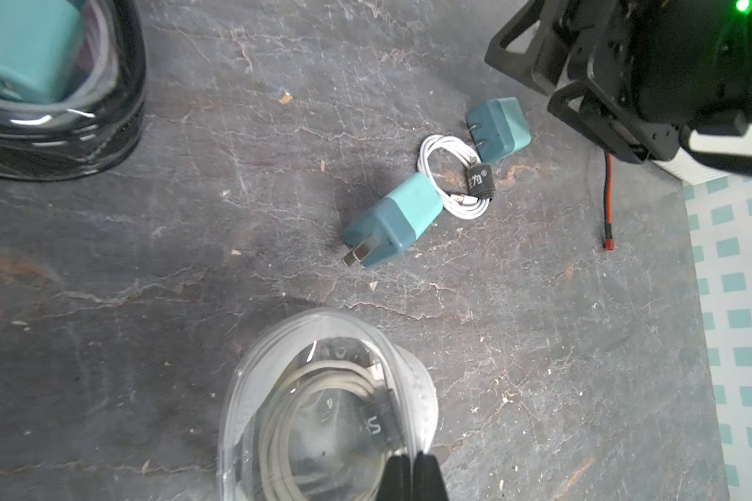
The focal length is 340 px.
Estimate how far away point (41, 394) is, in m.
0.120
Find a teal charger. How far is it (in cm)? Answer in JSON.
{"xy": [385, 230], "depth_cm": 17.0}
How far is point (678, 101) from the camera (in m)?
0.149
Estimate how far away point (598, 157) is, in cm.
42.9
